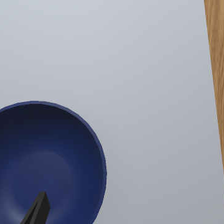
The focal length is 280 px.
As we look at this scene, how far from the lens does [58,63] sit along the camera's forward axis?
32.6cm

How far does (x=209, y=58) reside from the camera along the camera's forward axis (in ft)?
0.99

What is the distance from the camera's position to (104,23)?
334mm

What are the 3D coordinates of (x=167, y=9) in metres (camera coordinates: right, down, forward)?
(0.066, -0.122, 0.329)

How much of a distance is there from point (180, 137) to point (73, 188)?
11.7cm

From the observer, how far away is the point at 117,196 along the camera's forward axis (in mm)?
273

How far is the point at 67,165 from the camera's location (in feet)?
0.94

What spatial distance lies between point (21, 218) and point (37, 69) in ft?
0.51

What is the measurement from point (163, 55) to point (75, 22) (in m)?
0.11

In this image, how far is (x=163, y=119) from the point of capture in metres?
0.29

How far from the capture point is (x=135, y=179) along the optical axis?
0.903ft

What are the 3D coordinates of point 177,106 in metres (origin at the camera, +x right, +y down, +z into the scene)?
(0.069, -0.006, 0.291)

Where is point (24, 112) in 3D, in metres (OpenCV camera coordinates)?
(-0.083, 0.001, 0.278)

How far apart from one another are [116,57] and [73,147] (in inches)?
4.39

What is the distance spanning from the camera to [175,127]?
0.28m

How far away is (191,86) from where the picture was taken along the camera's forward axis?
0.970 feet
